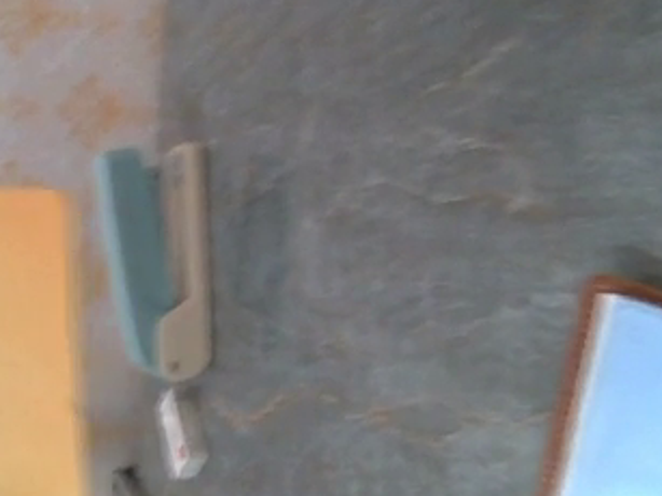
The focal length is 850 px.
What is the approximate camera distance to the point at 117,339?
697 mm

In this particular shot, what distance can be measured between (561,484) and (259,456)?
0.252 m

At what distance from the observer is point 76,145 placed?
661 mm

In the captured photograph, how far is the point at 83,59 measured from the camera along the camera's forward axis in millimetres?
651

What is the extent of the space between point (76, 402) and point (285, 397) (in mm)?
321

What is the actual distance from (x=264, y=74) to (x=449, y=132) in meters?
0.170

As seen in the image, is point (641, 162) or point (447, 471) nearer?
point (641, 162)

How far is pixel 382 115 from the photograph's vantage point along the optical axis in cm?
36.0

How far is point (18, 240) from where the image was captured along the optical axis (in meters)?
0.126

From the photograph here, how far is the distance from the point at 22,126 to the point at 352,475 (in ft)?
1.342

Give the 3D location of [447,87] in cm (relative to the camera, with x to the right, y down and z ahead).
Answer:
(4.3, -6.0, 32.3)

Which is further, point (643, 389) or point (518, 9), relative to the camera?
point (518, 9)

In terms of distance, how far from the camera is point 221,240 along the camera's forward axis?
51.8cm

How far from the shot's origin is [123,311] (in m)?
0.520

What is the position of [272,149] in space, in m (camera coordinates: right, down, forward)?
(-0.032, -0.052, 0.454)

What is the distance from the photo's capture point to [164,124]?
0.614m

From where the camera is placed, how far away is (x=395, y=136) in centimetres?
35.2

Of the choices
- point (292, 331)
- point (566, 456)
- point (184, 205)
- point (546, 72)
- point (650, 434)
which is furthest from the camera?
point (184, 205)

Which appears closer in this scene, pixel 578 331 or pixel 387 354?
pixel 578 331

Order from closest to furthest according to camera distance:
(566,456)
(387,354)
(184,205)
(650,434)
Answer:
1. (650,434)
2. (566,456)
3. (387,354)
4. (184,205)

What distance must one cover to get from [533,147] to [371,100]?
0.103 metres

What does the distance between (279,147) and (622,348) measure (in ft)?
0.819

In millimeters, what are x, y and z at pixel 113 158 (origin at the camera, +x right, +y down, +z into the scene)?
(-135, -55, 515)
